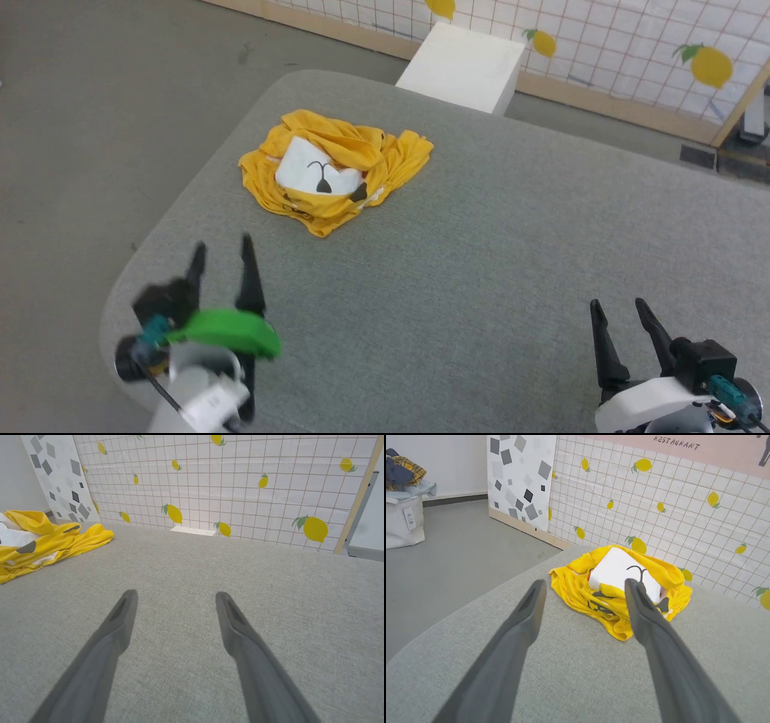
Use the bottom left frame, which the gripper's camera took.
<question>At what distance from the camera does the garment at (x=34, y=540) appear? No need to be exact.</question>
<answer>Looks like 0.30 m.</answer>
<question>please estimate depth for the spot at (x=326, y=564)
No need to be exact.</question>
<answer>Its depth is about 0.30 m.</answer>
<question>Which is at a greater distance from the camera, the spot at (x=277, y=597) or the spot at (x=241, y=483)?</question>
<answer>It would be the spot at (x=241, y=483).</answer>
